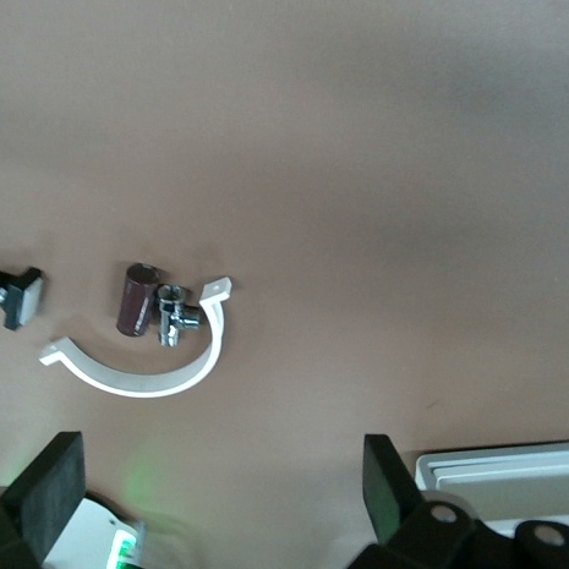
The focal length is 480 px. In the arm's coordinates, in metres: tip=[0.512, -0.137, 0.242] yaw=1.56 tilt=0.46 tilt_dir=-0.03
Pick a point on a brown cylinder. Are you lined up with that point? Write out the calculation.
Brown cylinder: pixel (142, 280)
Spot straight below the gripper: (240, 195)
Offset right in the picture ≈ -0.083 m
Offset up in the picture ≈ -0.066 m
Picture right, in the arm's axes = (cos(yaw), sin(yaw)) = (cos(1.56), sin(1.56)) = (0.011, 1.000)
Picture up, in the arm's axes = (-sin(yaw), cos(yaw)) = (-1.000, 0.011)
Move = offset right × picture right + offset up × picture up = -0.083 × (0.011, 1.000) + (-0.066) × (-1.000, 0.011) = (0.065, -0.084) m
Goal = tip + move = (0.512, -0.137) + (0.065, -0.084) = (0.577, -0.221) m
Distance to move = √(0.065² + (-0.084)²) = 0.106 m
Lined up (within 0.02 m)? 0.106 ≥ 0.02, so no
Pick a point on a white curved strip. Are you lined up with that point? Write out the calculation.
White curved strip: pixel (63, 351)
Spot straight below the gripper: (240, 195)
Offset right in the picture ≈ -0.172 m
Offset up in the picture ≈ -0.146 m
Picture right, in the arm's axes = (cos(yaw), sin(yaw)) = (cos(1.56), sin(1.56)) = (0.011, 1.000)
Picture up, in the arm's axes = (-sin(yaw), cos(yaw)) = (-1.000, 0.011)
Move = offset right × picture right + offset up × picture up = -0.172 × (0.011, 1.000) + (-0.146) × (-1.000, 0.011) = (0.144, -0.174) m
Goal = tip + move = (0.512, -0.137) + (0.144, -0.174) = (0.656, -0.311) m
Distance to move = √(0.144² + (-0.174)²) = 0.226 m
Lined up (within 0.02 m)? 0.226 ≥ 0.02, so no
